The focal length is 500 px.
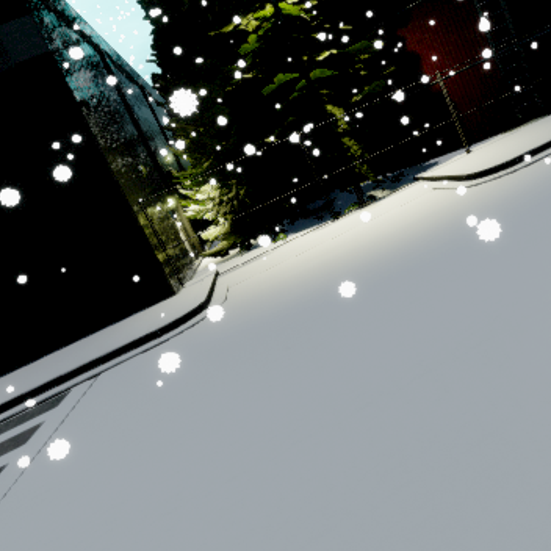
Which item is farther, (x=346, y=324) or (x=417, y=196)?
(x=417, y=196)

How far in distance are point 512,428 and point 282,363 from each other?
12.4 ft

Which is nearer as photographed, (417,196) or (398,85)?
(417,196)

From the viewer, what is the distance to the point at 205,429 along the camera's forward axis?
6193 mm

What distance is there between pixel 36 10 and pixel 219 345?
38.6 ft

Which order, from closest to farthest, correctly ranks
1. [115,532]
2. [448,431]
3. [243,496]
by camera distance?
[448,431]
[243,496]
[115,532]

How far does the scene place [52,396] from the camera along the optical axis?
11.6 m

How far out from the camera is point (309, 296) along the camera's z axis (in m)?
9.48

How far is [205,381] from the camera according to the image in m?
7.80

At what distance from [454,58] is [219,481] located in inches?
723

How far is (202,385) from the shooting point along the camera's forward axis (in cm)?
767

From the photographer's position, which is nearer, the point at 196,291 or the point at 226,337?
the point at 226,337

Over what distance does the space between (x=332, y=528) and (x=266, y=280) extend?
927 centimetres

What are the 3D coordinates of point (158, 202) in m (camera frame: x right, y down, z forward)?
(-4.39, -2.98, 20.58)

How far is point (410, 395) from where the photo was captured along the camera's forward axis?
4.57m

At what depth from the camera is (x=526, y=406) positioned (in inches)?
142

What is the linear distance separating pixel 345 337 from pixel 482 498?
367cm

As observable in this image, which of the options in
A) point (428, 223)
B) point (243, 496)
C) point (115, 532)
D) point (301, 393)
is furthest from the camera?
point (428, 223)

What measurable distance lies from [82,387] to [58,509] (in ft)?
17.4

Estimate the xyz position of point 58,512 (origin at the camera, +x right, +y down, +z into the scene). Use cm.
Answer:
(-220, 245, 612)

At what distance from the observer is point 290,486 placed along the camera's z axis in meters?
4.29

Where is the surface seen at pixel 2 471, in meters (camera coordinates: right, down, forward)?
(-3.85, 2.78, 8.53)

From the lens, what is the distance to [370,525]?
342 centimetres
